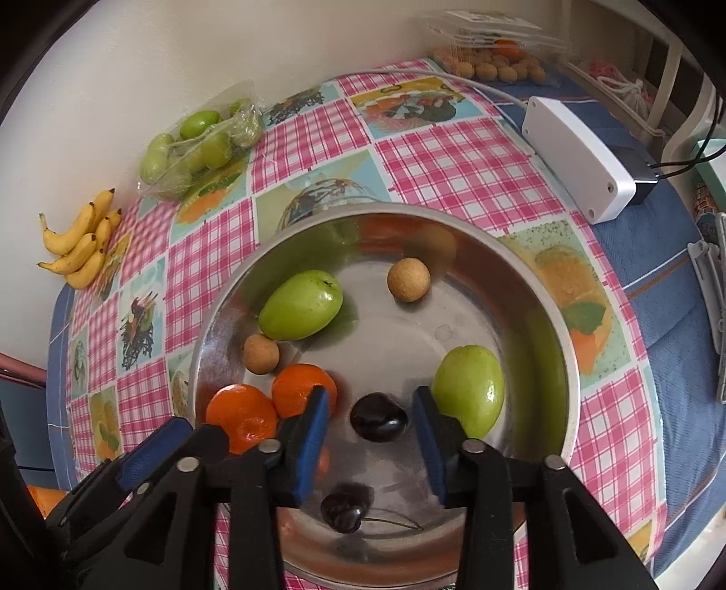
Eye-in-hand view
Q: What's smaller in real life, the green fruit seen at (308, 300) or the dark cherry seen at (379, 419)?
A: dark cherry
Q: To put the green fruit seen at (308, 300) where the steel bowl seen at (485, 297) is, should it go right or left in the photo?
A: right
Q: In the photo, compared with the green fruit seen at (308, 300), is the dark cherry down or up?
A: down
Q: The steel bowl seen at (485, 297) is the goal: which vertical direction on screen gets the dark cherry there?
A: up
